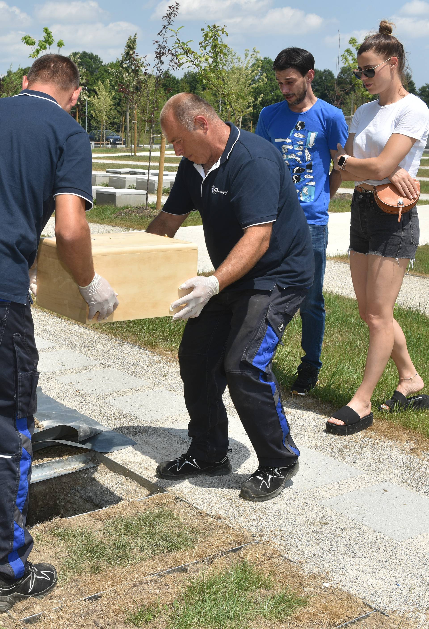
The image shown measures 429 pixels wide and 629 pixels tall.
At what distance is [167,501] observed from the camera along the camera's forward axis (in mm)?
3139

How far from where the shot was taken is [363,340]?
5965 mm

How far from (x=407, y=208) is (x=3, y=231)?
8.13 feet

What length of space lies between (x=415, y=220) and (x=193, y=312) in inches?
69.4

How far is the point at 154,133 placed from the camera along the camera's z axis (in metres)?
23.6

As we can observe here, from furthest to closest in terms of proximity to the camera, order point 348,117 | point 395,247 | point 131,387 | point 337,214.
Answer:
point 348,117, point 337,214, point 131,387, point 395,247

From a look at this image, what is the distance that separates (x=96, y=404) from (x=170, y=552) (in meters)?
1.87

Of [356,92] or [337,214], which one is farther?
[356,92]

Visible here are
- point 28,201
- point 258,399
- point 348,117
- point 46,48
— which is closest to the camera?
point 28,201

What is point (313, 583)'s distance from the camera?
252cm

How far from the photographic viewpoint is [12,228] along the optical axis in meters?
2.32

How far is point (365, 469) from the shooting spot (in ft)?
11.8

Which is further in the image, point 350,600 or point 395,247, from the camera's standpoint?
point 395,247

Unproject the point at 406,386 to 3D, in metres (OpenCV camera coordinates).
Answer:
(1.31, 0.49, 4.43)

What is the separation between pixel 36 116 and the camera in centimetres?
235

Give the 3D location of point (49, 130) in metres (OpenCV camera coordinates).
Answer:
(-0.60, -0.67, 2.35)

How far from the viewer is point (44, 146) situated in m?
2.33

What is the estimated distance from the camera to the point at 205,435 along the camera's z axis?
3516 mm

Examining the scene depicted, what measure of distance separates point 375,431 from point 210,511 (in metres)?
1.49

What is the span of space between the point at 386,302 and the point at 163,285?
1639 mm

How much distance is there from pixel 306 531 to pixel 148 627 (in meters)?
0.96

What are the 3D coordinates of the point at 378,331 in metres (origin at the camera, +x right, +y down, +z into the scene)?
(1.02, 0.10, 4.04)

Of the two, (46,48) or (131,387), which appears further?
(46,48)
